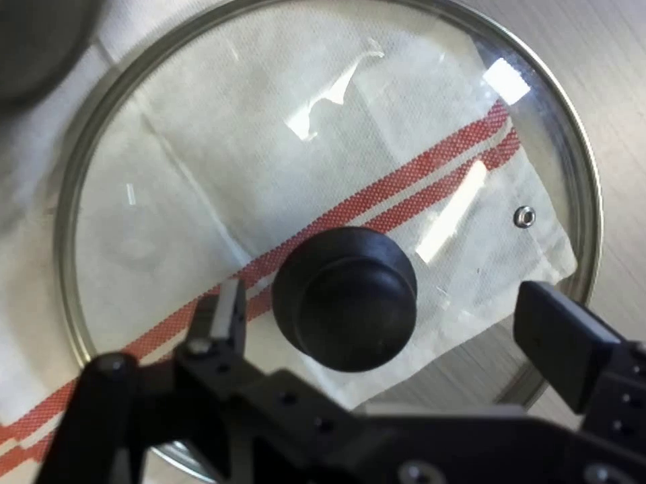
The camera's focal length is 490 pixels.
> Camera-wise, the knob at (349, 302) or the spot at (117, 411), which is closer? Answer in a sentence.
Depth-wise, of the knob at (349, 302) and the spot at (117, 411), the nearer is the spot at (117, 411).
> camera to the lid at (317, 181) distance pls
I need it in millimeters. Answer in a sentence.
The range from the camera to the lid at (317, 181) is 222 mm.
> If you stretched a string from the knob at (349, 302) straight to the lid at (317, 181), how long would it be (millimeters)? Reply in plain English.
Straight-line distance, the knob at (349, 302) to the lid at (317, 181): 68 mm.
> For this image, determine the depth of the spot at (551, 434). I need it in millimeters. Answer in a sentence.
From where the picture was taken, the spot at (551, 434) is about 98 mm away.
